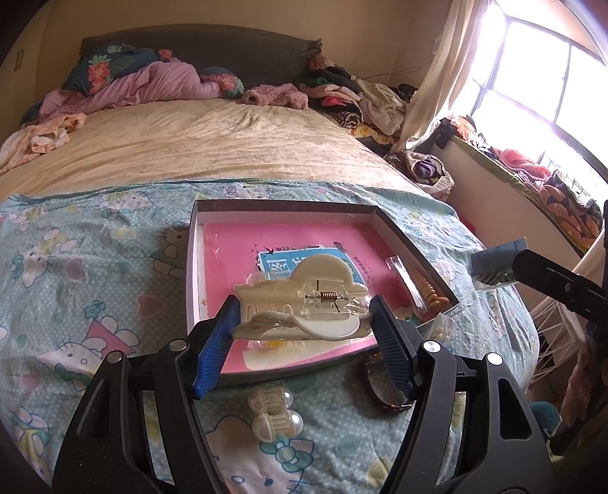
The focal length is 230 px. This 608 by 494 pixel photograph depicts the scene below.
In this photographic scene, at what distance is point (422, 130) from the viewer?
1460 millimetres

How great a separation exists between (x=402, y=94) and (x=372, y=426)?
229.7 centimetres

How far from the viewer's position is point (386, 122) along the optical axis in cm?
151.7

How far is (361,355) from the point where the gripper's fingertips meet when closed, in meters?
0.106

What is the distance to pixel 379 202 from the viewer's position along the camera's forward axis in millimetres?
506

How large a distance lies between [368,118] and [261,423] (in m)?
1.857

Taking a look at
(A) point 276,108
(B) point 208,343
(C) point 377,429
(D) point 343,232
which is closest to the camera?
(B) point 208,343

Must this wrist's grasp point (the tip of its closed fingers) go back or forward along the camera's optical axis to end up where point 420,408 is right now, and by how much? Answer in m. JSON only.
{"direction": "back", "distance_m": 0.083}

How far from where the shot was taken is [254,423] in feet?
0.419

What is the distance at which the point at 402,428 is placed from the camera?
0.158m

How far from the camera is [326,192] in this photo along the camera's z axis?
1.530ft

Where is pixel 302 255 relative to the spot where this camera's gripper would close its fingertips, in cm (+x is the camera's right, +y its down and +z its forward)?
(-0.1, -1.8, 17.2)

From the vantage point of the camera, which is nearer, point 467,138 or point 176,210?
point 176,210

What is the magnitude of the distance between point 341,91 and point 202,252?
163.3cm

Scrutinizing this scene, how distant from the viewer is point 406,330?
3.25 inches

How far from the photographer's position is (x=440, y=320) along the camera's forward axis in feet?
0.681

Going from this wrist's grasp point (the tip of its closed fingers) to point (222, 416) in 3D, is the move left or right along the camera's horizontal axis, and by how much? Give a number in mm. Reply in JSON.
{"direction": "left", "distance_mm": 64}

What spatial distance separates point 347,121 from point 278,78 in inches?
28.70

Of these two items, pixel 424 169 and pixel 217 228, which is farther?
pixel 424 169

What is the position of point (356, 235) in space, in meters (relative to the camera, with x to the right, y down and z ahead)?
(0.085, -0.012, 0.374)

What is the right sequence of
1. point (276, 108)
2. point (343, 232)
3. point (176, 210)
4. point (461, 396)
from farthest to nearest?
point (276, 108) > point (343, 232) > point (176, 210) > point (461, 396)

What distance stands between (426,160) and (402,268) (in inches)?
60.28

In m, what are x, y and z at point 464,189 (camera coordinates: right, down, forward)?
(1.264, -0.413, 1.489)

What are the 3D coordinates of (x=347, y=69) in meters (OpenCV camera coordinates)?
(0.432, -1.707, 1.820)

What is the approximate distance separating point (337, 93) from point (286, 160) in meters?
1.218

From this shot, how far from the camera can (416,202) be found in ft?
1.811

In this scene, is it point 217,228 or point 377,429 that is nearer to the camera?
point 377,429
